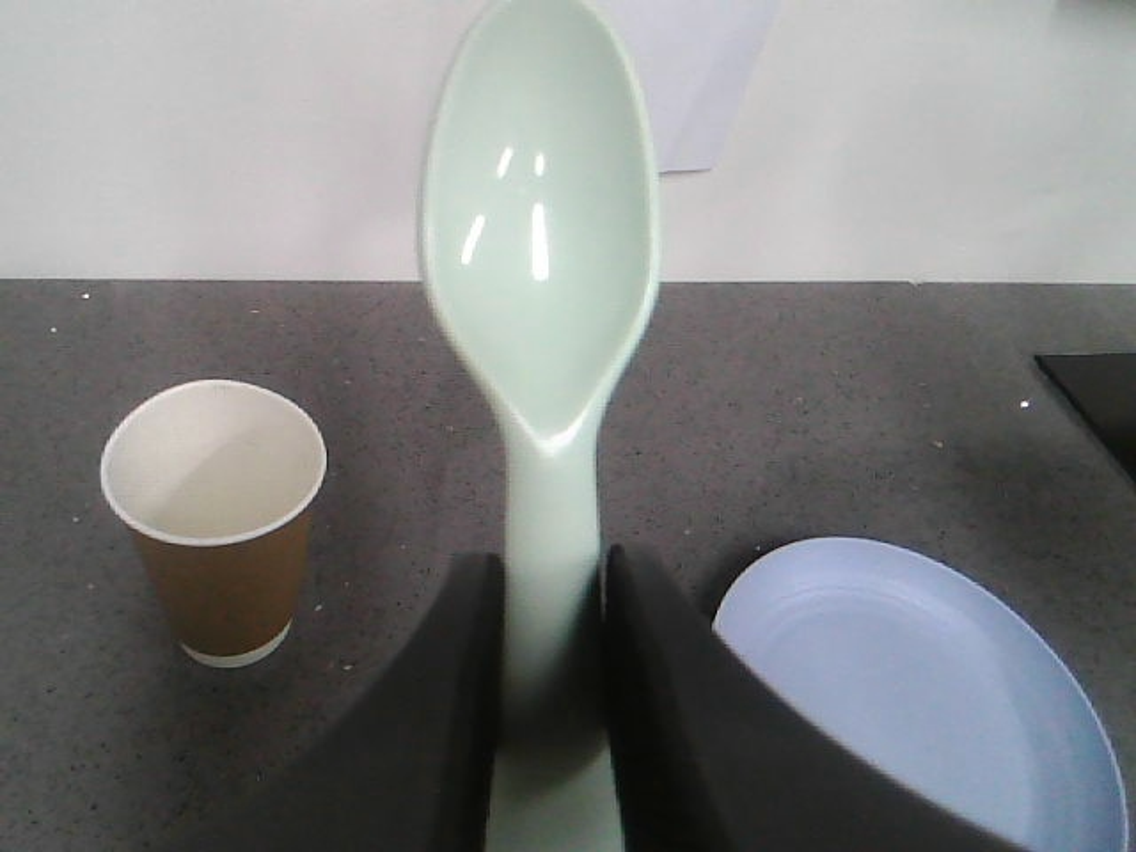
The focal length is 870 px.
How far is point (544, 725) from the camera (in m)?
0.107
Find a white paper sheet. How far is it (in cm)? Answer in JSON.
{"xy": [693, 48], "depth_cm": 57.6}
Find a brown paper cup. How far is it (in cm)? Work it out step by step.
Position in the image: (215, 465)
Edge pixels: (174, 388), (290, 621)
Span in pixels = sqrt((290 - 174)**2 + (621 - 388)**2) = 260 px
Real span ~ 13.0 cm
Distance from the camera = focal length * real span / span in pixels = 870 * 13.0 / 260 = 43.5 cm
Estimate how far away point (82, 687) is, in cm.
42.2
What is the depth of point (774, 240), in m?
0.737
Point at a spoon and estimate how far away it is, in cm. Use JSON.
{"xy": [538, 187], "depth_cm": 13.9}
